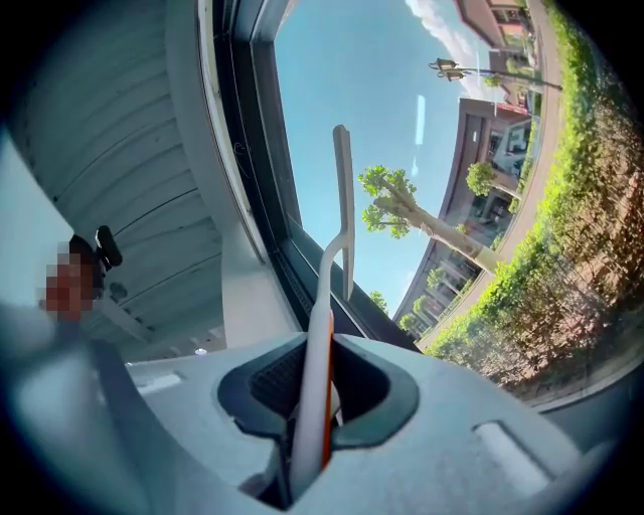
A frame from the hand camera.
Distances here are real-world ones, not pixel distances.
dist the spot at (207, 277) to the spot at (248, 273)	134 cm
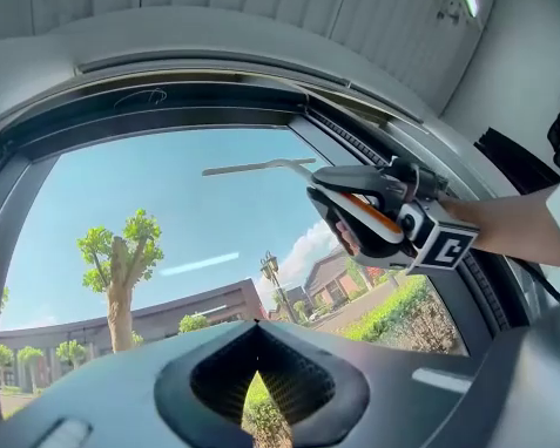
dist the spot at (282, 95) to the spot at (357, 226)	43 cm
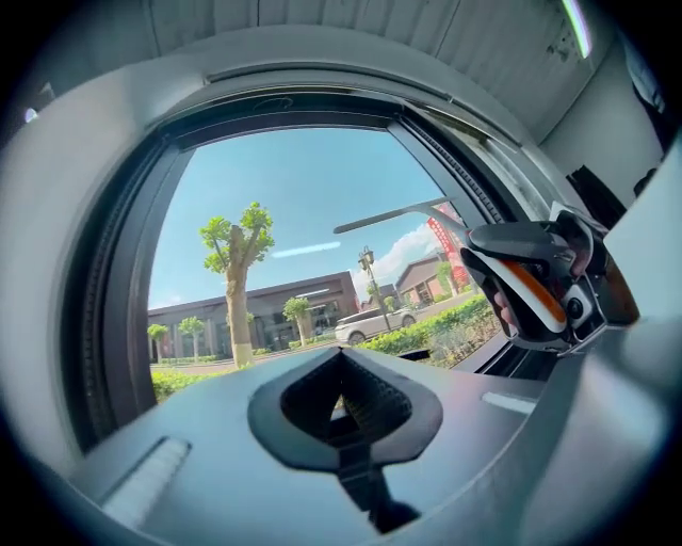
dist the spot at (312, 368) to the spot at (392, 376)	4 cm
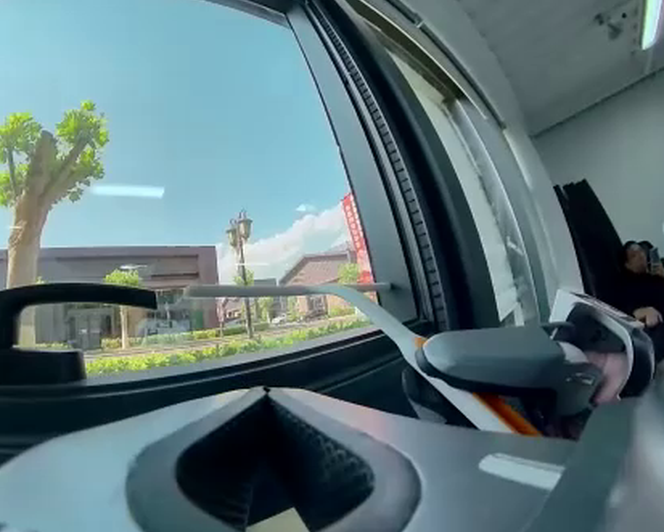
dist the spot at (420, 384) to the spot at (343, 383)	6 cm
